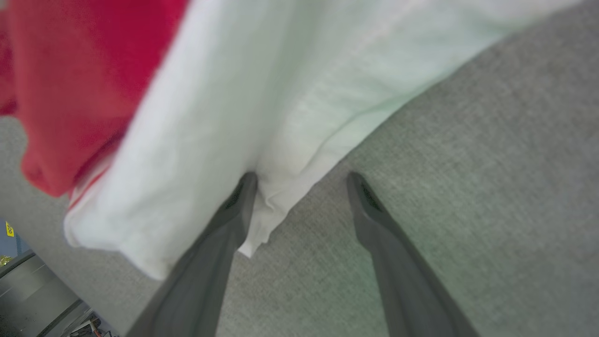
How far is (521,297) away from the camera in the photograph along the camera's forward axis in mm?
88

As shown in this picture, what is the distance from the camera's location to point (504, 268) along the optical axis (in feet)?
0.283

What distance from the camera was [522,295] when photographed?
0.088 metres

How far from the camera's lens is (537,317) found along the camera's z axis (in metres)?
0.089

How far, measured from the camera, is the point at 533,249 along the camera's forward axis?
0.269 ft

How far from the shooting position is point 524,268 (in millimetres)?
85

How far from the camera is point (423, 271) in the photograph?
59 millimetres
